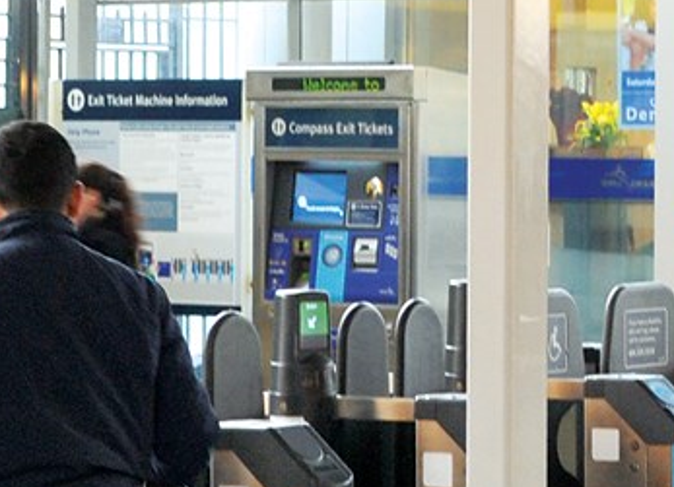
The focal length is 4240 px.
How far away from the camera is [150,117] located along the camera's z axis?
1813cm

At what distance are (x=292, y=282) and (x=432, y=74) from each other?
1055 mm

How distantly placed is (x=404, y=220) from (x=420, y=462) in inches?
280

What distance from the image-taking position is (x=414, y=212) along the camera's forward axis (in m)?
17.1

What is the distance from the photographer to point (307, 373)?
10.5m

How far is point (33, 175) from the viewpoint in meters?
7.43

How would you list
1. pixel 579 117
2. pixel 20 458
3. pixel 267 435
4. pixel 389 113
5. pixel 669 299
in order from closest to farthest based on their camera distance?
pixel 20 458
pixel 267 435
pixel 669 299
pixel 389 113
pixel 579 117

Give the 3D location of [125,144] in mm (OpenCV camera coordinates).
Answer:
(-903, -422, 18174)

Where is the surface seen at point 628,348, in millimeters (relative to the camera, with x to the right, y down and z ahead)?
(832, 299, 12087)

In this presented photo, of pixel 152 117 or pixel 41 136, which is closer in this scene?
pixel 41 136

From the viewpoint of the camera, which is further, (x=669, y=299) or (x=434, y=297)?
(x=434, y=297)

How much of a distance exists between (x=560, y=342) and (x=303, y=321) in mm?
1504

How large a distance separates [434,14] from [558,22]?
1.04 m

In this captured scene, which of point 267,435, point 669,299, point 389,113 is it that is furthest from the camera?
point 389,113

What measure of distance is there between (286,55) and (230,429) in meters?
15.4

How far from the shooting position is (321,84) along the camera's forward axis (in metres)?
17.2

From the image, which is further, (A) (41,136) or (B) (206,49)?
(B) (206,49)

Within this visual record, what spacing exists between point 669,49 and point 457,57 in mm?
5005

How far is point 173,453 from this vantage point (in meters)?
7.70

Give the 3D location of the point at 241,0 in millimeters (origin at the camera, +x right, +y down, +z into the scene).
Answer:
(-542, -1385, 24279)

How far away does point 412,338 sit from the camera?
10774mm

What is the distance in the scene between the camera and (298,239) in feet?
57.8

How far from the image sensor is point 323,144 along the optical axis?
1727cm
